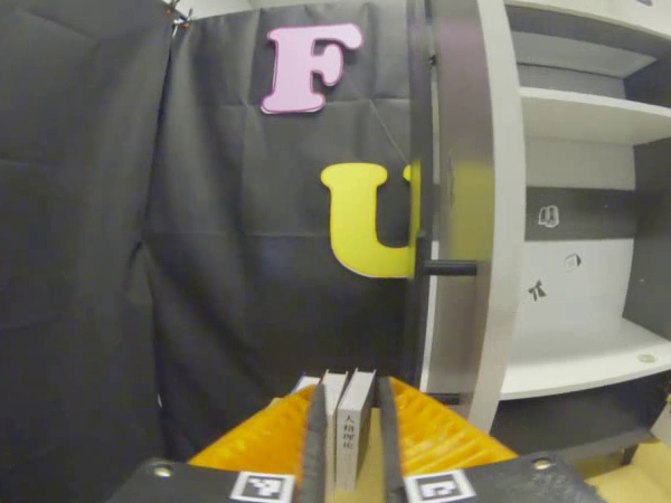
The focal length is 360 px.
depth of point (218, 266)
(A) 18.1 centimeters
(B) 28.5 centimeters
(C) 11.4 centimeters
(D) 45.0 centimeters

(D) 45.0 centimeters

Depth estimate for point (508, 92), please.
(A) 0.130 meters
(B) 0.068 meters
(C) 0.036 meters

(B) 0.068 meters

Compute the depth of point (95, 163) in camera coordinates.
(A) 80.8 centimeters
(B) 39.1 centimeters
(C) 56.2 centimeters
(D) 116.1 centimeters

(B) 39.1 centimeters

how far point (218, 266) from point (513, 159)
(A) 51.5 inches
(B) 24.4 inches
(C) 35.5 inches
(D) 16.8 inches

(D) 16.8 inches

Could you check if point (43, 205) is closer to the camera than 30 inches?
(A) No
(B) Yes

(B) Yes

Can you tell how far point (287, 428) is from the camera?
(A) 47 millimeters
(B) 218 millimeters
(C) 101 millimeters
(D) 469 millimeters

(C) 101 millimeters

